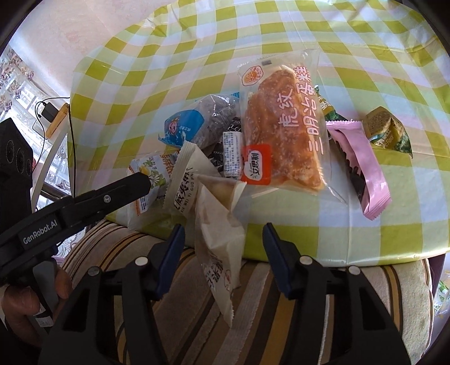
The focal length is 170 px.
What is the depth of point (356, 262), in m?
0.09
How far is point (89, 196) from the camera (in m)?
0.09
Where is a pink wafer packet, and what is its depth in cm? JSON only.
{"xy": [368, 179], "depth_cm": 8.9}
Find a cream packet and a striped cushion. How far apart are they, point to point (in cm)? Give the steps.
Cream packet: at (193, 161), depth ≈ 12.3 cm
Striped cushion: at (194, 332), depth ≈ 7.4 cm
Difference across the image ≈ 10.5 cm
Depth difference = 12.3 − 7.4 = 4.9 cm
Distance = √(difference across the image² + depth difference²) = √(10.5² + 4.9²) = 11.6 cm
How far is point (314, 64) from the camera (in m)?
0.18
